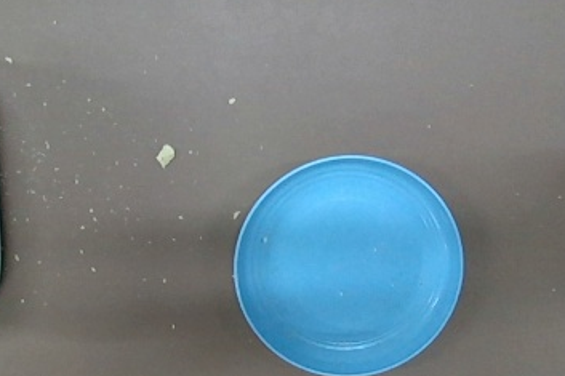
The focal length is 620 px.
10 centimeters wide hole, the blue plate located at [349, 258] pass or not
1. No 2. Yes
1
